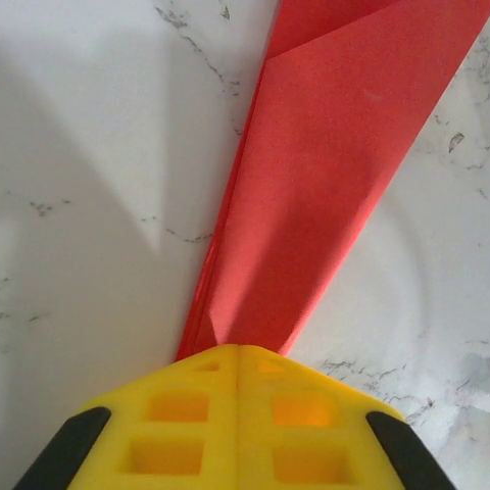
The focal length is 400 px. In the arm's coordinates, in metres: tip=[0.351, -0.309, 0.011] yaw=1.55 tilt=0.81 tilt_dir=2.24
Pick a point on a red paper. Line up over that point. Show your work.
Red paper: at (358, 71)
Where the gripper would land: (233, 366)
Error right in the picture ≈ 0.039 m
Error up in the picture ≈ 0.078 m
Picture right, in the arm's axes = (cos(yaw), sin(yaw)) = (cos(1.55), sin(1.55)) = (0.021, 1.000)
Picture up, in the arm's axes = (-sin(yaw), cos(yaw)) = (-1.000, 0.021)
Move = error right × picture right + error up × picture up = 0.039 × (0.021, 1.000) + 0.078 × (-1.000, 0.021) = (-0.077, 0.041) m
Target = tip + move = (0.351, -0.309) + (-0.077, 0.041) = (0.274, -0.268) m
Length of the move = √((-0.077)² + 0.041²) = 0.087 m
Lined up before the move (within 0.02 m)? 0.087 ≥ 0.02, so no
